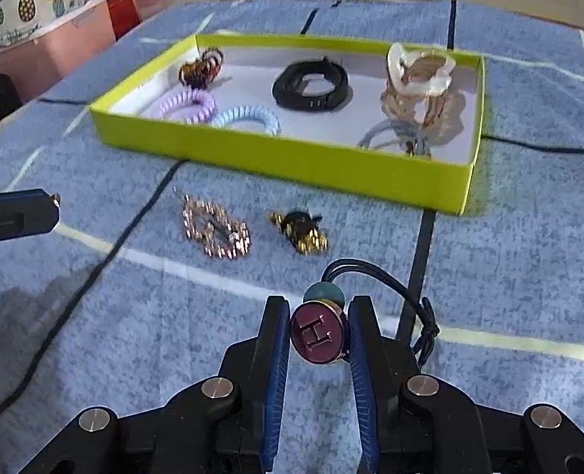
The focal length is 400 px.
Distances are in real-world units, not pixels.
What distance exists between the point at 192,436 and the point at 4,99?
1647 millimetres

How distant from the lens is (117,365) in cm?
16.8

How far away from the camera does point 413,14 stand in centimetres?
39.7

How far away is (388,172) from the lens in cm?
20.2

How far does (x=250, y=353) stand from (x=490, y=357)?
0.111 metres

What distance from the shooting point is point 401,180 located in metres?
0.202

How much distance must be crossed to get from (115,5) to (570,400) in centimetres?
182.8

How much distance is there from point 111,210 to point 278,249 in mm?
118

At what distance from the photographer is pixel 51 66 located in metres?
1.180

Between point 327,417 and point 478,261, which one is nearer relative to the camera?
point 327,417

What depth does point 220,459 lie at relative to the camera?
0.212 ft

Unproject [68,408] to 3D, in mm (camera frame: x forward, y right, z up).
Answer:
(152, -103, -80)

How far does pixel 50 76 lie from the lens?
1.212 m

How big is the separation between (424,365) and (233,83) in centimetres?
28.3

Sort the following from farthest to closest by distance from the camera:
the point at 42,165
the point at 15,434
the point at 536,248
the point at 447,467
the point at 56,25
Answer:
the point at 56,25 → the point at 42,165 → the point at 536,248 → the point at 15,434 → the point at 447,467

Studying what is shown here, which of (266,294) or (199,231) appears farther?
(199,231)

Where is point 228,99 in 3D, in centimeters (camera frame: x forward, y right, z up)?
(31.7, -5.4, 11.3)

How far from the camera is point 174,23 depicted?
1.650 ft

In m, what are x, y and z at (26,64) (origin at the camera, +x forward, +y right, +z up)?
(1.171, -1.009, 0.619)

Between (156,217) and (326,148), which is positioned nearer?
(326,148)

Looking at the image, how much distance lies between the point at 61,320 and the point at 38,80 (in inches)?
58.33

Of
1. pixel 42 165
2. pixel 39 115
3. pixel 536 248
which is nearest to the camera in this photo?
pixel 536 248

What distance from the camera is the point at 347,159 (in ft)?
0.679
